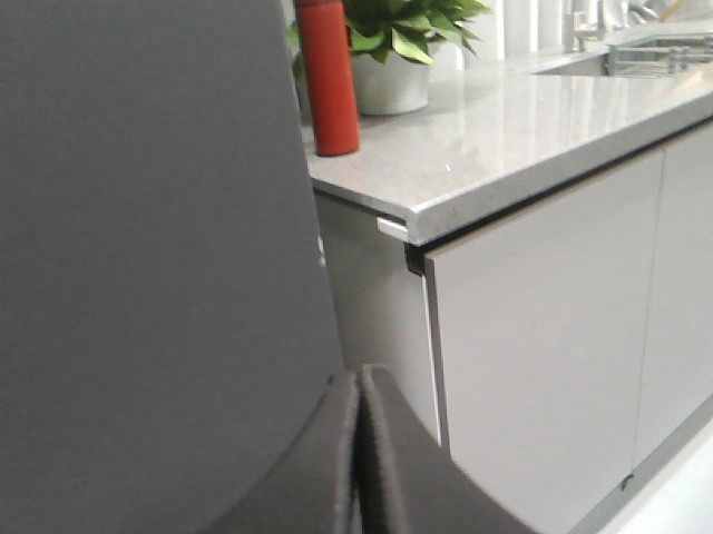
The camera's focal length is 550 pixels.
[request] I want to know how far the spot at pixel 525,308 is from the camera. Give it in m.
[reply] 0.85
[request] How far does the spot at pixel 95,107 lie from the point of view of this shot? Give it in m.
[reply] 0.37
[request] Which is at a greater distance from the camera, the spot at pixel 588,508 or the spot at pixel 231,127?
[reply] spot at pixel 588,508
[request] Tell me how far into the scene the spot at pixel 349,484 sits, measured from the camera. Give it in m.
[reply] 0.08
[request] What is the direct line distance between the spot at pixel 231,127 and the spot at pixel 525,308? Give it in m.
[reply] 0.58
